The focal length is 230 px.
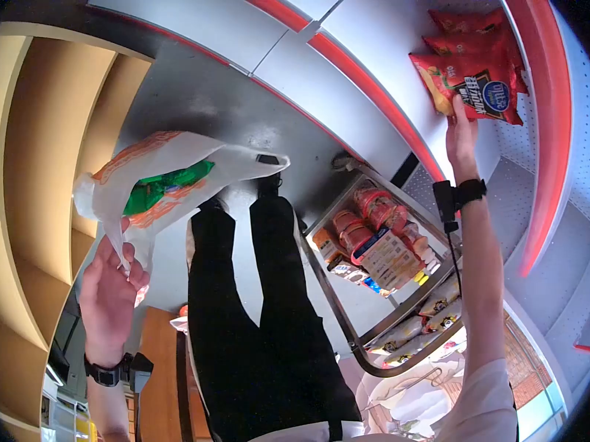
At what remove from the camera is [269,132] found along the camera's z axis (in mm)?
850

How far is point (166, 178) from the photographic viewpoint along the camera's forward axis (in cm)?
49.4

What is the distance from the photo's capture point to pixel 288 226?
0.819m

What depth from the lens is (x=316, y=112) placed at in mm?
675

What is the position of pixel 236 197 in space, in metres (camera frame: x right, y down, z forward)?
(-0.260, -0.103, 0.974)

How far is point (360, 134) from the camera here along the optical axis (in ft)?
2.447

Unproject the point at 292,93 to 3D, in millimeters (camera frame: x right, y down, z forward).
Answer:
(-2, -400, 630)

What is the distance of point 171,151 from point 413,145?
0.507m

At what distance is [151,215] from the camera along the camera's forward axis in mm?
455

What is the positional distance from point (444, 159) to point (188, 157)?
56.0 centimetres

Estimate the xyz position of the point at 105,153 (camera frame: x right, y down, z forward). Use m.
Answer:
(-0.726, -0.264, 0.616)

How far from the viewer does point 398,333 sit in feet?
1.663

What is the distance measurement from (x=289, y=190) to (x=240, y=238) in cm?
32.0

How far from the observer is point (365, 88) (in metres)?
0.323

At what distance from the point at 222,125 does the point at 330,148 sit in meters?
0.481

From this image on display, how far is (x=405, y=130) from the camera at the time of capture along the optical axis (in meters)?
0.378
